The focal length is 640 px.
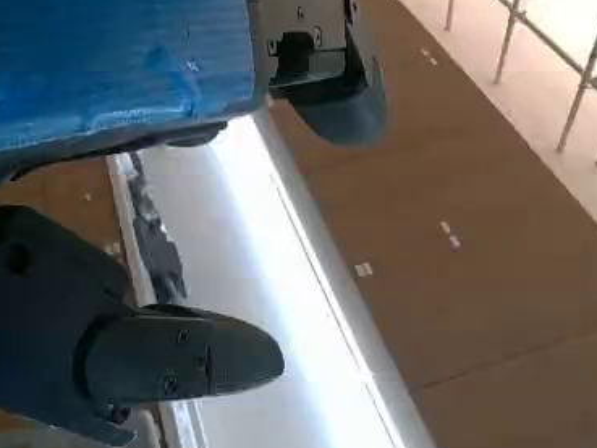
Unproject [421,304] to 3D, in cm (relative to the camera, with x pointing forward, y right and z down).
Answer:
(209.9, 40.0, 26.5)

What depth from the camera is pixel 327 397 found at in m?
2.17

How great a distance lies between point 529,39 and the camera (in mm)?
3322

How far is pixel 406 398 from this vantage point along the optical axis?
1.94 metres

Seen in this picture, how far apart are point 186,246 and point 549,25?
2.09m

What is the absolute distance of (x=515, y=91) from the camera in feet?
10.51

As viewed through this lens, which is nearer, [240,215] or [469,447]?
[469,447]

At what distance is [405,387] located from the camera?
6.383 ft

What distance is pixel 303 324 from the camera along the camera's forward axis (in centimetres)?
237.0

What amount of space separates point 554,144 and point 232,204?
1.50m

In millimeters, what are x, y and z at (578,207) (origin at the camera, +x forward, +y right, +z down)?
(2296, 991, -57)

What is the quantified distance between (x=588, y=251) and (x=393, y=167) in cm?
76.0

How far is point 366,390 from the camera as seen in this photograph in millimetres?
2077

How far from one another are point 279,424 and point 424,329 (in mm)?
580

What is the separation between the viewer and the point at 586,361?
6.251 feet

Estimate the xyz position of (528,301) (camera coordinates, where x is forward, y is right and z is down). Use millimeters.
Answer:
(2058, 731, 248)

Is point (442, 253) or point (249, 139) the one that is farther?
point (249, 139)

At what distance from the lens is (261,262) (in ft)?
8.51

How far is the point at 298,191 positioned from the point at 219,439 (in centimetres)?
100.3

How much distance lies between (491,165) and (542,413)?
1004mm
